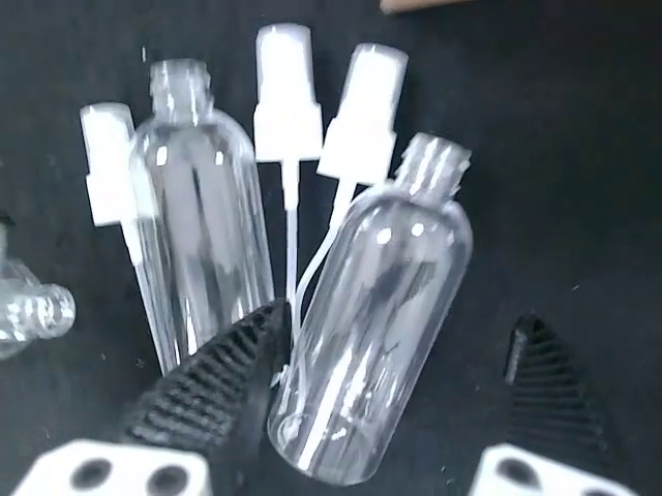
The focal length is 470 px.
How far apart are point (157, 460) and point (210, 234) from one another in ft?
0.33

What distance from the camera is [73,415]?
0.22 meters

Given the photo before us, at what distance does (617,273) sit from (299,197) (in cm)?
11.1

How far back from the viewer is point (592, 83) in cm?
14.6

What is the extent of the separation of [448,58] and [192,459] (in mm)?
136

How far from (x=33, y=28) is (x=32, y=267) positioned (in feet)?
0.32

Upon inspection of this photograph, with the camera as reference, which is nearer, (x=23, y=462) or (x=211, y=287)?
(x=211, y=287)

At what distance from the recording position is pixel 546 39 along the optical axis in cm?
14.6

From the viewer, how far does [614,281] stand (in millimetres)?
157

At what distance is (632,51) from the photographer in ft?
0.47

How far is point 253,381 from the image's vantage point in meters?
0.10

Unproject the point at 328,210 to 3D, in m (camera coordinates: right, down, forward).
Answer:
(0.001, -0.012, 0.170)

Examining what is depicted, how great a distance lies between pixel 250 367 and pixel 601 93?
133 millimetres

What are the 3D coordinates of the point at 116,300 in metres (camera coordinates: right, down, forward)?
(-0.089, 0.024, 0.199)

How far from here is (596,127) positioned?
5.84 inches

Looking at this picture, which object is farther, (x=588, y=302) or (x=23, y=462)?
(x=23, y=462)

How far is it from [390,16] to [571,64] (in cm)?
5.9

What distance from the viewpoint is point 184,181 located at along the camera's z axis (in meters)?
0.17

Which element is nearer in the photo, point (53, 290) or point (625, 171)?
point (625, 171)

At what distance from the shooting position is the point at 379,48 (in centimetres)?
15.4

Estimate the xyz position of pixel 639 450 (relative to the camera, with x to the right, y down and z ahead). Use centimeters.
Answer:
(11.4, 7.5, 16.9)
